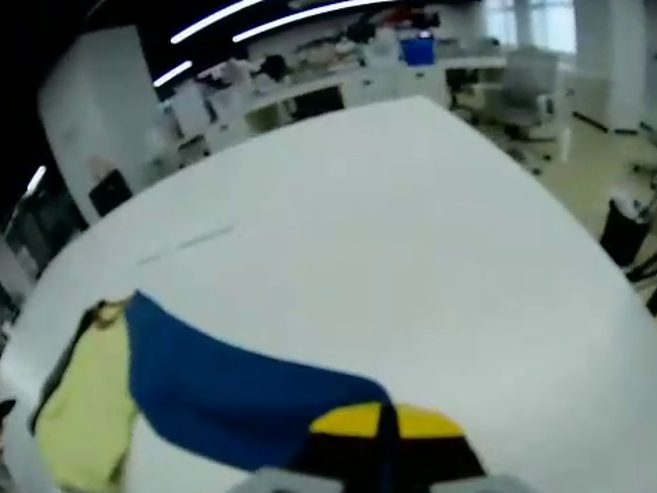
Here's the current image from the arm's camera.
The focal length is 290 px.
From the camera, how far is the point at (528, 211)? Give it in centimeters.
27.6 cm.
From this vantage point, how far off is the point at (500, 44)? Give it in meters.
3.393 m.
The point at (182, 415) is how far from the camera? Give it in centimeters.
20.5 cm.
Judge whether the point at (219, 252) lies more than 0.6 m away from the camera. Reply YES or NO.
NO.
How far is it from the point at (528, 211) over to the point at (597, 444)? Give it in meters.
0.262 m.
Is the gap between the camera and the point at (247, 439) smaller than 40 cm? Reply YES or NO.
YES.
